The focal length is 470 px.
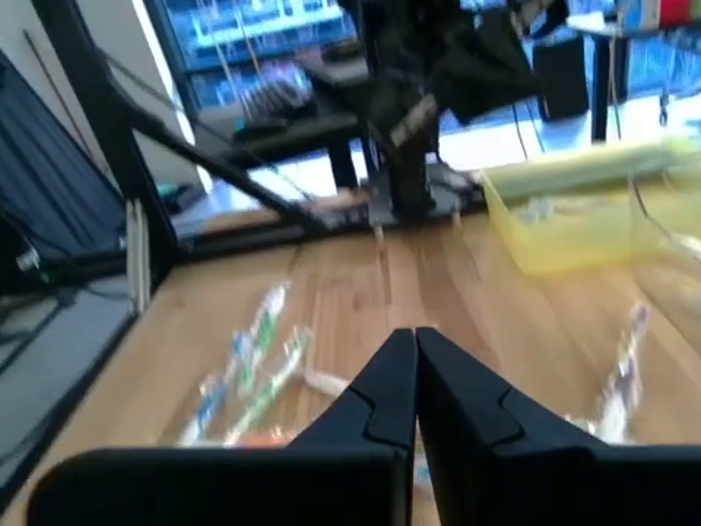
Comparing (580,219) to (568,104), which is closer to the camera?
(580,219)

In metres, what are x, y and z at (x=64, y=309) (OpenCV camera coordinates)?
(-1.481, 0.239, 2.527)

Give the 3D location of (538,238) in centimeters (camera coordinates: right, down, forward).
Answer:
(19.1, -2.4, 46.9)

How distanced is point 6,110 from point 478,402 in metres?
3.083

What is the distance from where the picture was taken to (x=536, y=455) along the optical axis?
1.77 inches

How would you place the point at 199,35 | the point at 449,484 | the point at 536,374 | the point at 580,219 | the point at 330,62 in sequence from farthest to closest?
the point at 199,35, the point at 330,62, the point at 580,219, the point at 536,374, the point at 449,484

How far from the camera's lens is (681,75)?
10.144 ft

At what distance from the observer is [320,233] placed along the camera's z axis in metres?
0.670

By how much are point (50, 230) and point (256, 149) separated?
2114 millimetres

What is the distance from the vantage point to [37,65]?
2978 millimetres

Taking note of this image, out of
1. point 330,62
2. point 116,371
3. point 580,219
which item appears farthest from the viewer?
point 330,62

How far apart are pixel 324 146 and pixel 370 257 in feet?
1.554

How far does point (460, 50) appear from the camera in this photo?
1.140 ft

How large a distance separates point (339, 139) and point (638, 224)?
67.7 centimetres

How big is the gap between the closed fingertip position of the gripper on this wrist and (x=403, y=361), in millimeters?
25

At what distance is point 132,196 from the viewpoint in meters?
0.649

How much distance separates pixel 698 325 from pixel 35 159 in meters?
3.011

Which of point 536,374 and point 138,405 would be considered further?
point 138,405

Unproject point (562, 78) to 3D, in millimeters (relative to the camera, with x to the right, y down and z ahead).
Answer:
(1401, -1218, 3028)

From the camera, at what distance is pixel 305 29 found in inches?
129.79

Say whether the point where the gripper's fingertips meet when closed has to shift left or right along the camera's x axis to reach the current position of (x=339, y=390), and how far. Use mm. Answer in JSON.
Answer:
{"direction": "left", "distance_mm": 25}

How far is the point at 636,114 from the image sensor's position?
122.49 inches

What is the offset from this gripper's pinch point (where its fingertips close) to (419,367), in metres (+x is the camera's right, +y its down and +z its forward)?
(-0.004, 0.000, -0.025)

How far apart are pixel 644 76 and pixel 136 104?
3604mm

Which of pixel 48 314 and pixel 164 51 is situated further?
pixel 164 51

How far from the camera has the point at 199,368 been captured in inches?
18.96

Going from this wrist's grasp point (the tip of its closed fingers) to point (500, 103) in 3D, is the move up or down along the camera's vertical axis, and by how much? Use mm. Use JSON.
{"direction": "up", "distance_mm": 134}
